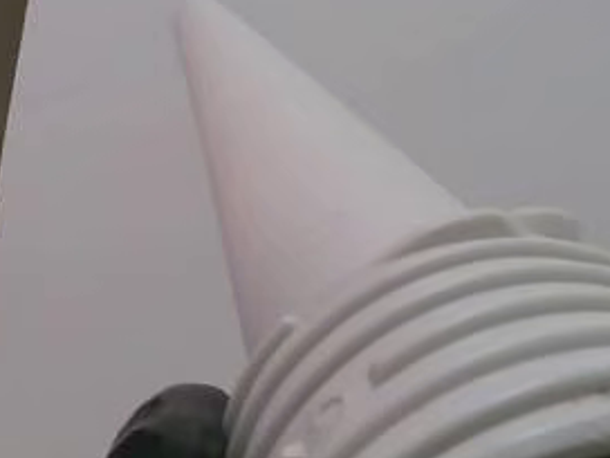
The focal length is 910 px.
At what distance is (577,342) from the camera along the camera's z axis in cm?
6.4

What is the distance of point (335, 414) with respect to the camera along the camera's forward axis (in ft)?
0.215

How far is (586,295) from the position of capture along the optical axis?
0.068 metres

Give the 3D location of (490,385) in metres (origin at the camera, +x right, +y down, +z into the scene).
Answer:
(0.012, 0.010, 0.060)

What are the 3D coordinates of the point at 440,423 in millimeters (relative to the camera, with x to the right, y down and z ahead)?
(9, 12, 59)

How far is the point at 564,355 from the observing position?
2.47 inches

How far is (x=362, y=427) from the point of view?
0.062m

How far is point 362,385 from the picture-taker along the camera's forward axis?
66 mm

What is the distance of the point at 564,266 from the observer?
0.238 ft

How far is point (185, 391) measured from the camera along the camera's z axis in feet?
0.266

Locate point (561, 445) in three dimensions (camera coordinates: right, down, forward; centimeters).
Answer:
(1.6, 1.3, 5.7)

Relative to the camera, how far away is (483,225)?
8.1 cm
